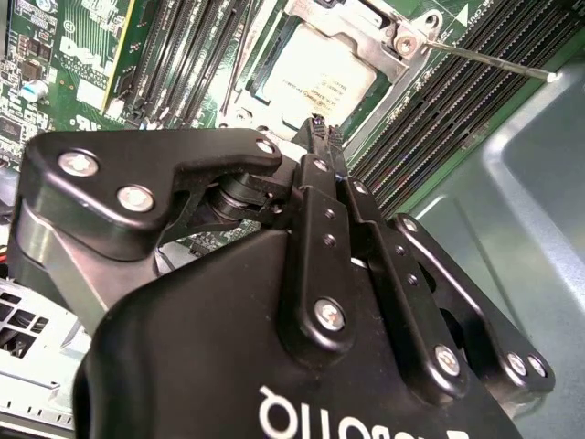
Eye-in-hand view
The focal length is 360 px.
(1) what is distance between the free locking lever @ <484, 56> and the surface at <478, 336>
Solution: 0.090 meters
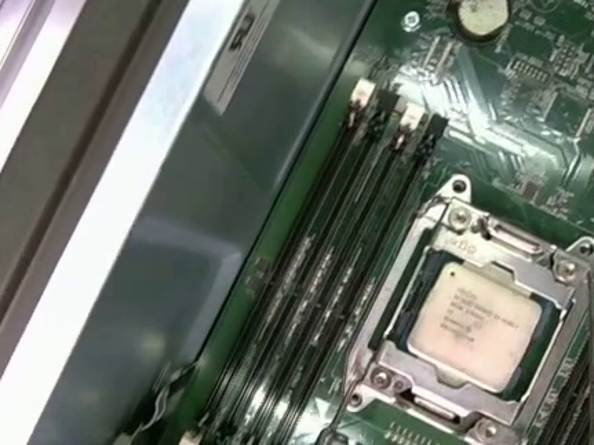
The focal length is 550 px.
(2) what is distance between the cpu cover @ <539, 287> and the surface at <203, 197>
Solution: 0.136 meters
